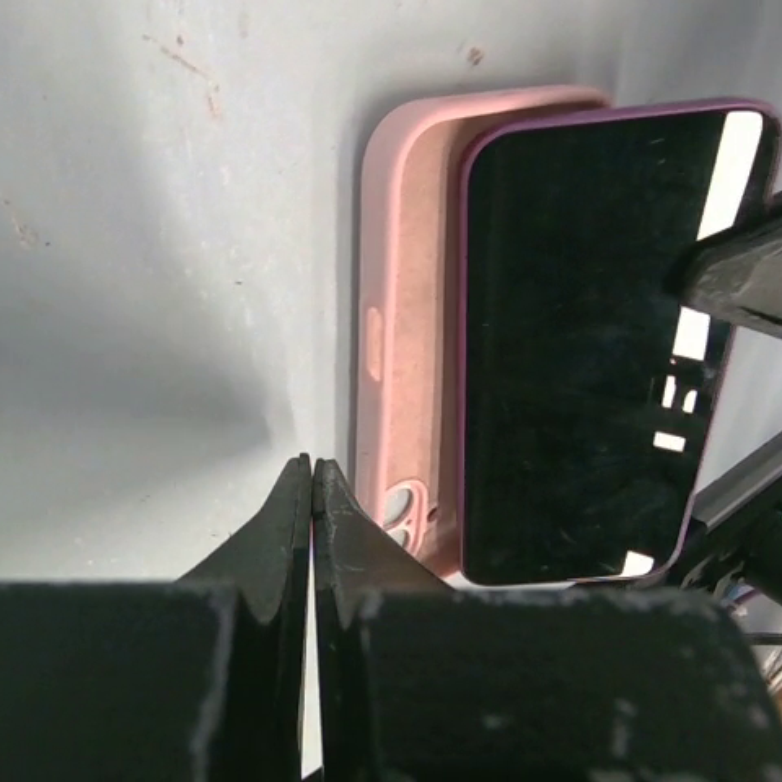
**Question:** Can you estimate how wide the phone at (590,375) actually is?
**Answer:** 7.2 centimetres

